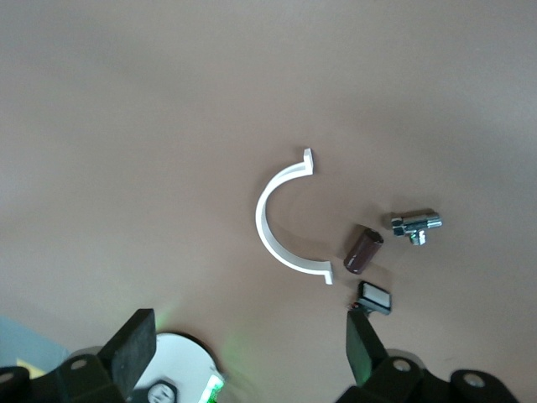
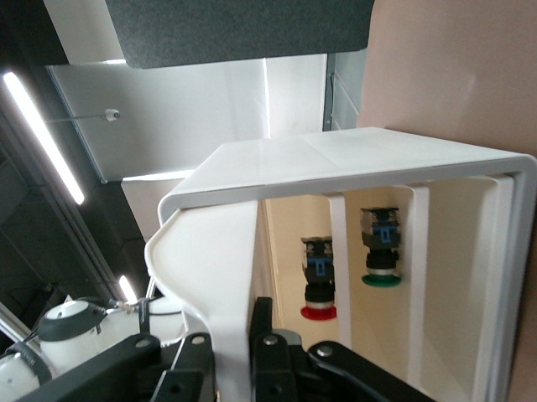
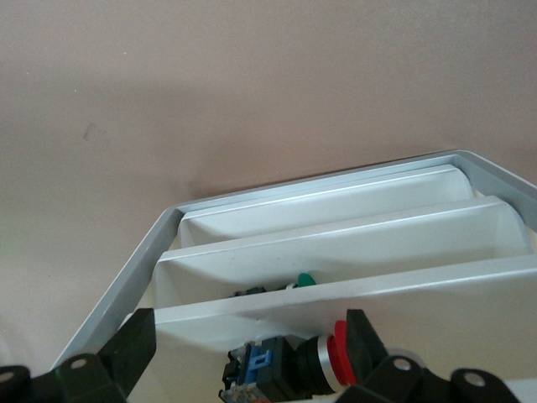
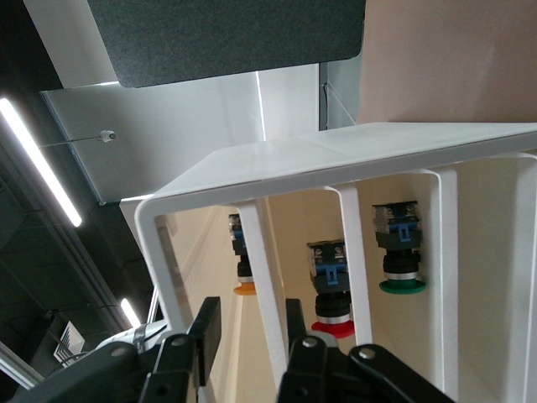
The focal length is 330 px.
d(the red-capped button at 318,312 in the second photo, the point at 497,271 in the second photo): 16.1 centimeters
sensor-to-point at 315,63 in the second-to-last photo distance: 26.8 centimeters
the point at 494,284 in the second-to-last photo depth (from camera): 16.1 centimeters
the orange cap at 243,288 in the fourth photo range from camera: 30.6 centimeters
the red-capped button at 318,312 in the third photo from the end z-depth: 31.8 centimeters
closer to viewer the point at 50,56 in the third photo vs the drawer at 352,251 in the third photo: The drawer at 352,251 in the third photo
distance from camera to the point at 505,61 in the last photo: 27.2 centimeters
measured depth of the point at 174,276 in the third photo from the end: 15.2 centimeters
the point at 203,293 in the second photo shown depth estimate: 13.6 centimeters
